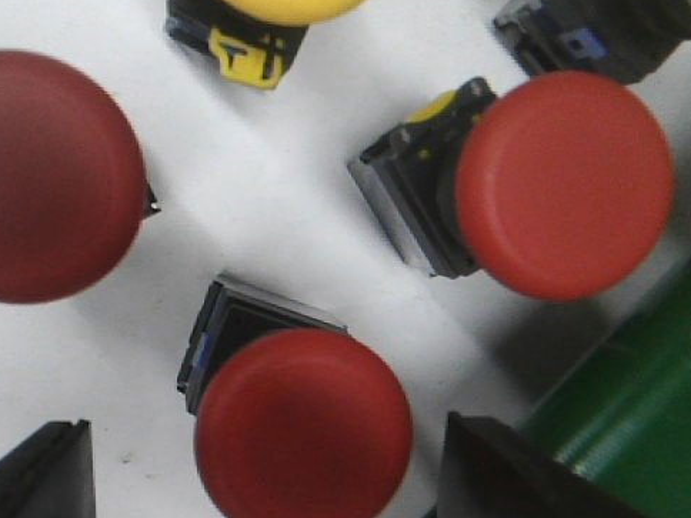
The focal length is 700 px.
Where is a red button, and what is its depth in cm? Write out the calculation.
Pixel: (17, 180)
Edges: (14, 52), (14, 301)
Apparent size = 301 - 52 = 249 px
Actual size ≈ 3.7 cm
Depth = focal length * actual size / apparent size = 700 * 3.7 / 249 = 10.4 cm
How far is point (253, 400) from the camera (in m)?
0.117
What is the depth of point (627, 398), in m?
0.135
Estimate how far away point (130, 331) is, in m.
0.188
